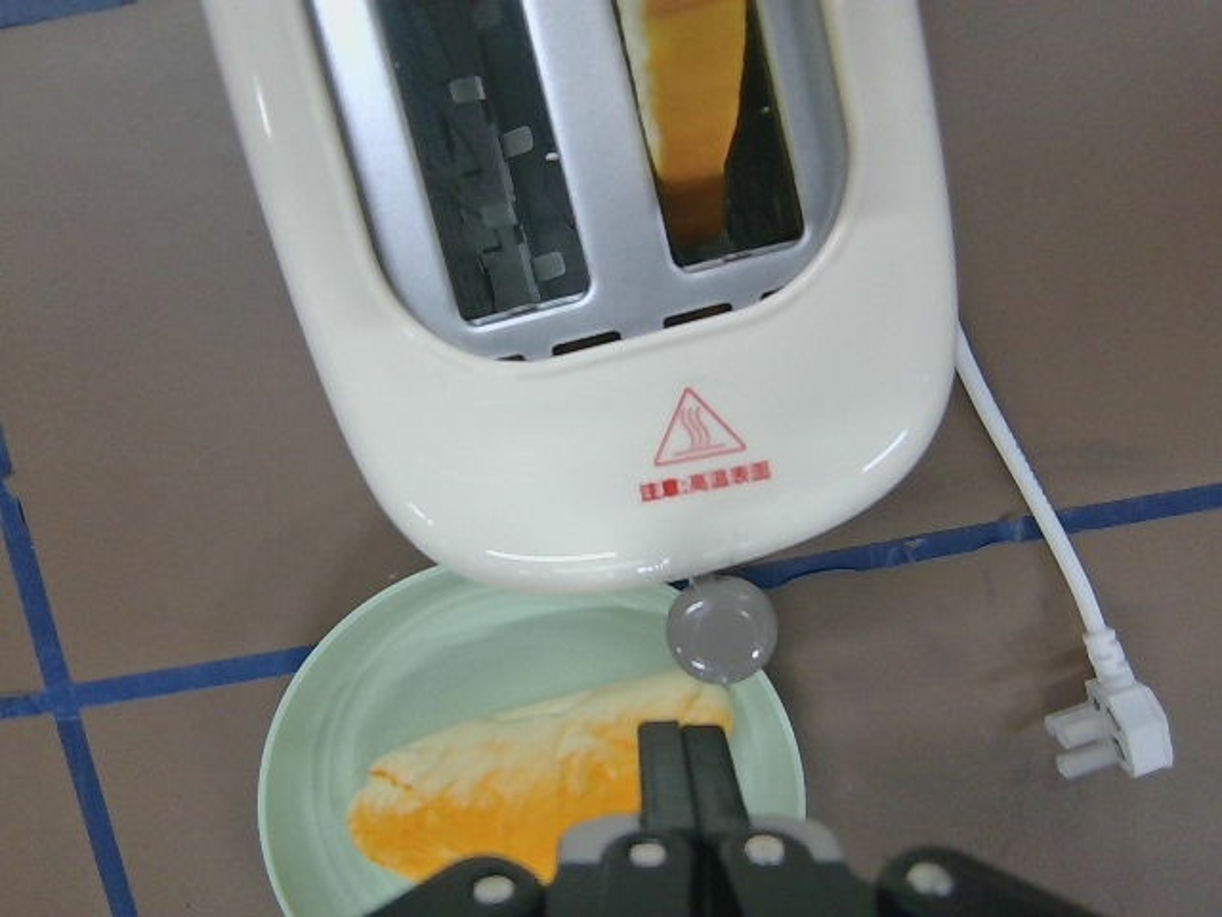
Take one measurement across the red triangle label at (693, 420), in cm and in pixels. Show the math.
True span ~ 1.4 cm
Edge pixels: (687, 388), (701, 459)
Span in the image = sqrt((701 - 687)**2 + (459 - 388)**2) = 72 px
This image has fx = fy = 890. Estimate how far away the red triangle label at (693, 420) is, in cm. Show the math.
Distance from the camera = focal length * true span / span in the image = 890 * 1.4 / 72 = 17.3 cm
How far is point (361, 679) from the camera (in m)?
0.33
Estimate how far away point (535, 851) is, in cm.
29.6
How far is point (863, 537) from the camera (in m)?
0.33
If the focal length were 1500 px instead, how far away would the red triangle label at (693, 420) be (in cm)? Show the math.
Distance from the camera = focal length * true span / span in the image = 1500 * 1.4 / 72 = 29.2 cm
